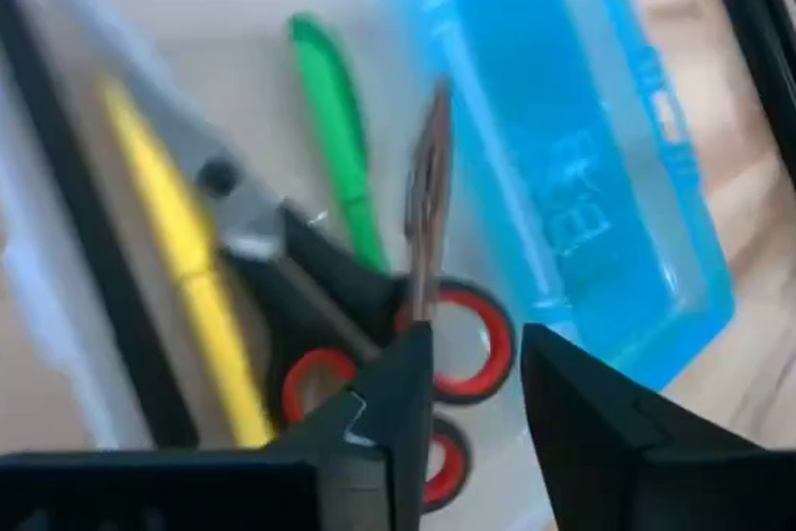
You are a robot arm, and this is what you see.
If this photo were printed on thin paper and viewed through the back against a light, would the green marker @ 332,114 appear to the left or right of the yellow pencil @ 182,267?
a. left
b. right

a. left

If fog creeps into the image from the bottom edge, which of the yellow pencil @ 182,267 or the green marker @ 332,114 is swallowed first?
a. the green marker
b. the yellow pencil

b. the yellow pencil

Using the usual image convention with the origin at the top-left corner, which has a greater row index: the green marker @ 332,114 or the yellow pencil @ 182,267?
a. the green marker
b. the yellow pencil

b. the yellow pencil

When laying out callouts, which side of the green marker @ 332,114, right or left, is farther from the gripper?
a. right
b. left

b. left

